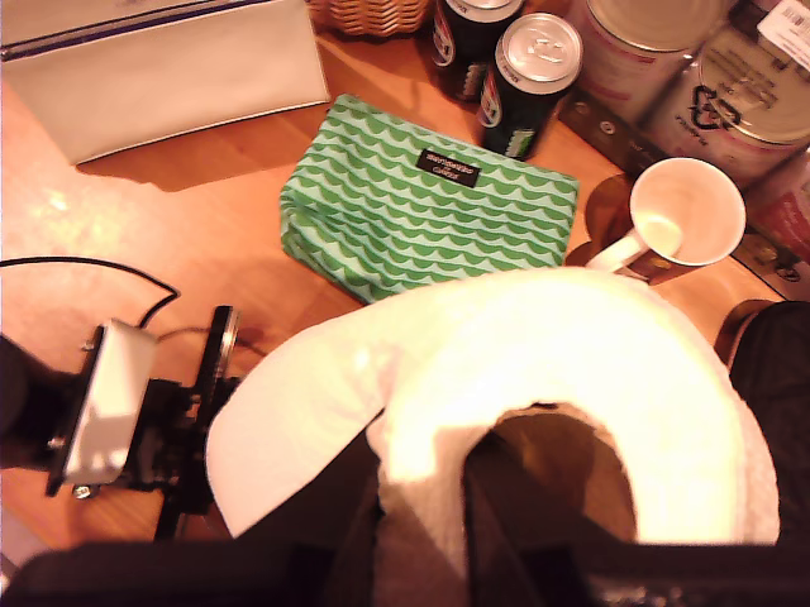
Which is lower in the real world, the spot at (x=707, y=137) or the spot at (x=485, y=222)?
The spot at (x=485, y=222).
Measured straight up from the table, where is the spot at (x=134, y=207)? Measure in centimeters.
0.0cm.
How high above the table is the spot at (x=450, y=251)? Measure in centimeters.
4.3cm.
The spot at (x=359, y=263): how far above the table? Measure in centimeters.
4.2cm.
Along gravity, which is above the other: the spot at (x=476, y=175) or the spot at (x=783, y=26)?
The spot at (x=783, y=26).
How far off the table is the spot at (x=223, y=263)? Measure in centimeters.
0.0cm.
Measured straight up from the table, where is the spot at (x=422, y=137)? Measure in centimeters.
2.1cm.
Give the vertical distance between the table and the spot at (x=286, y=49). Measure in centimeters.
6.3cm.
